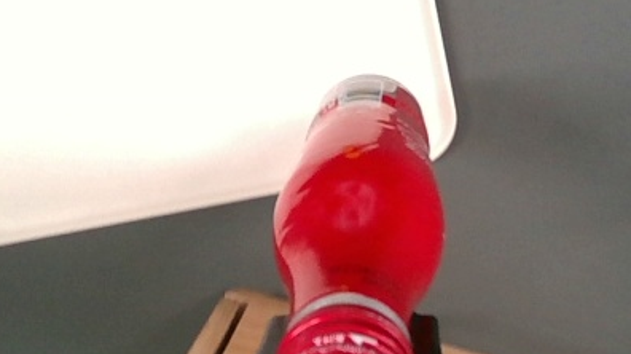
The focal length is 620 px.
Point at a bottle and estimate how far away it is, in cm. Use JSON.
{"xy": [357, 209], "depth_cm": 15.9}
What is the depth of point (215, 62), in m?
0.413
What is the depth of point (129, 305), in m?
0.459
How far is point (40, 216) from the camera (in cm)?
44.4
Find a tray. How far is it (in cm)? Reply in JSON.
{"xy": [113, 23], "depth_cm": 40.9}
